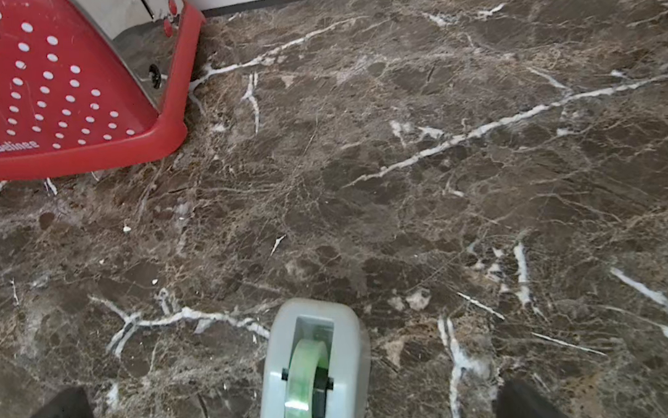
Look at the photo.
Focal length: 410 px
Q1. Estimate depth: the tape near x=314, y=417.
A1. around 23.1 centimeters

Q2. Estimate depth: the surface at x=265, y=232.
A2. around 33.0 centimeters

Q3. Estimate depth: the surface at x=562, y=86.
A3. around 35.4 centimeters

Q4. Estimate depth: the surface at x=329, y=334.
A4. around 24.7 centimeters

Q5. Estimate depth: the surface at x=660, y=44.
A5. around 36.0 centimeters

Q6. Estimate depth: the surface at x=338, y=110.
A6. around 37.2 centimeters

